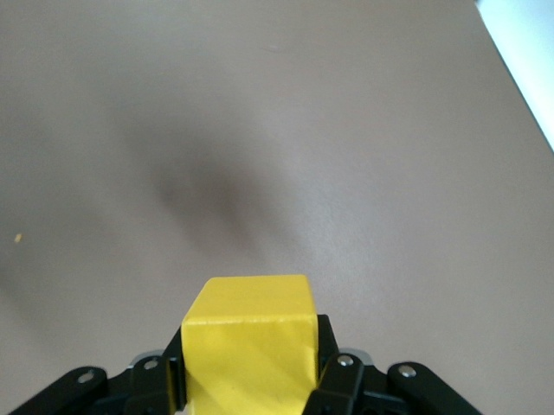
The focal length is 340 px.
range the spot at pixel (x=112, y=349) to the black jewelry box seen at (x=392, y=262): no black jewelry box visible
block in view: Y
